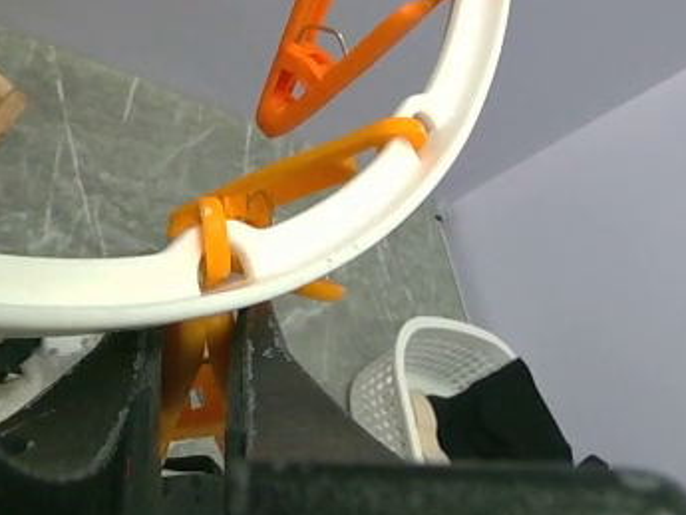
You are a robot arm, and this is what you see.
> What's the depth of the spot at pixel column 295, row 346 in this frame?
74.4 cm.
> If you measured from the camera, would the spot at pixel column 243, row 18 or the spot at pixel column 350, row 309 be closer?
The spot at pixel column 243, row 18.
> How far does the spot at pixel column 410, row 181 sit from the spot at pixel column 243, row 18?
60.2 cm.
> The spot at pixel column 569, row 8 is less than 130 cm from camera, true?
Yes.
> is the camera less than 30 cm away from the spot at pixel column 366, row 227
Yes.
> The spot at pixel column 410, row 181 is less than 30 cm from camera, true?
Yes.
> Let me check the distance from the spot at pixel column 350, row 309 to the spot at pixel column 547, row 40.
35.2 cm.
